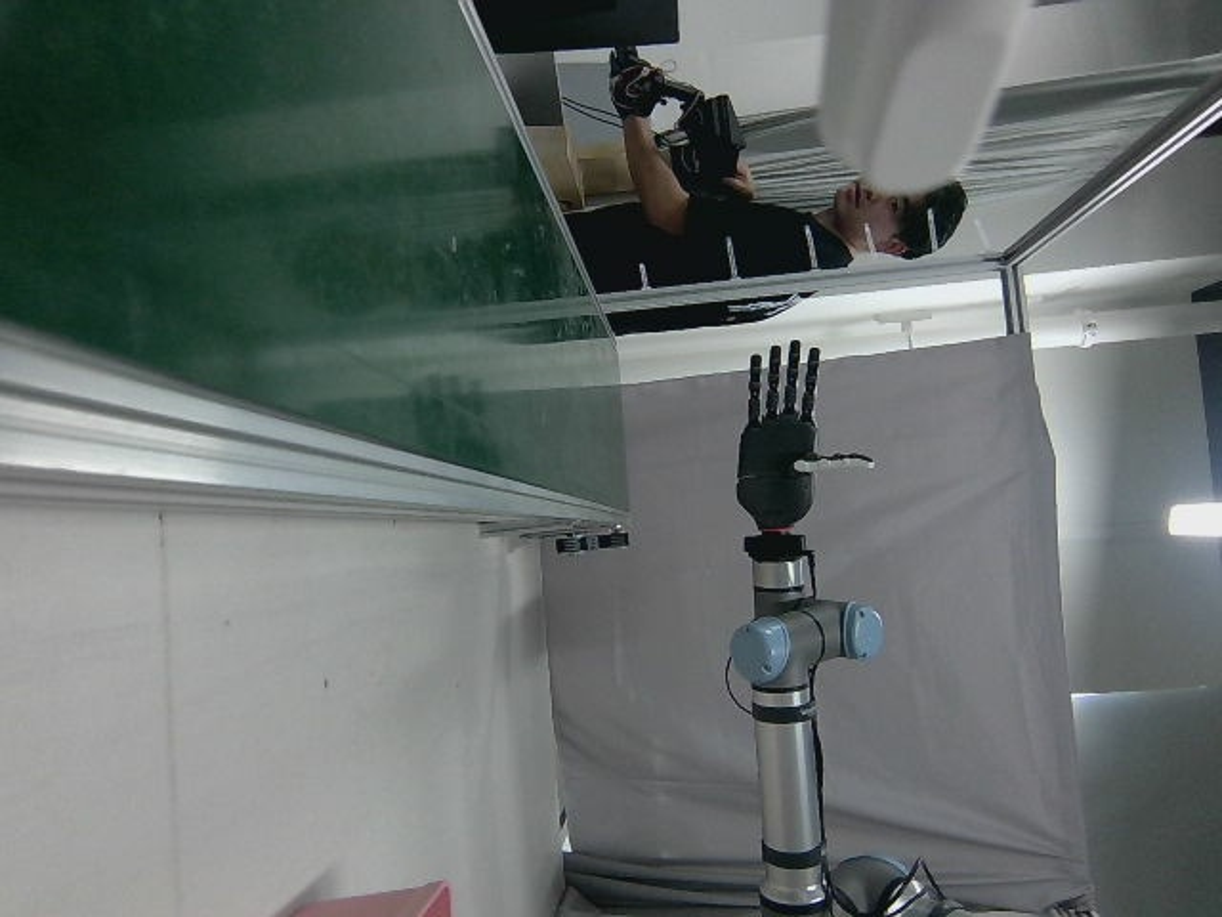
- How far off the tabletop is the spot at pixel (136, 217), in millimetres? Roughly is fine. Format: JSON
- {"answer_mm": 205}
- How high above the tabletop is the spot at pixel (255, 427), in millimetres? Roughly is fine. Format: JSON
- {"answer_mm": 203}
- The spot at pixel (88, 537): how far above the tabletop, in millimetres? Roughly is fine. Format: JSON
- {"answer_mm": 0}
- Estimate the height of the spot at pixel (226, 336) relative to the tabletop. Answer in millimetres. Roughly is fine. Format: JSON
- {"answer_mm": 204}
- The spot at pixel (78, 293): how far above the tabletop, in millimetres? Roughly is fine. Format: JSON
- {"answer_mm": 205}
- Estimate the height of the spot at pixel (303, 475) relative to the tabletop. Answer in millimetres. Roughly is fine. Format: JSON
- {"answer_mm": 201}
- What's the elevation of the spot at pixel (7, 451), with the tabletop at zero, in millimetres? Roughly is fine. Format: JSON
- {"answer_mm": 202}
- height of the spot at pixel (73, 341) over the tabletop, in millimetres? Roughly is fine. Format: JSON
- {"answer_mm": 205}
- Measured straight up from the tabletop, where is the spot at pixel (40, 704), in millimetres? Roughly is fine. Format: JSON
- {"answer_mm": 0}
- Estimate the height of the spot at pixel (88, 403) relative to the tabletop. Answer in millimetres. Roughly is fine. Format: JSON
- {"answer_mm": 202}
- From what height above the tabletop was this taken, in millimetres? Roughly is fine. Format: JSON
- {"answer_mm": 306}
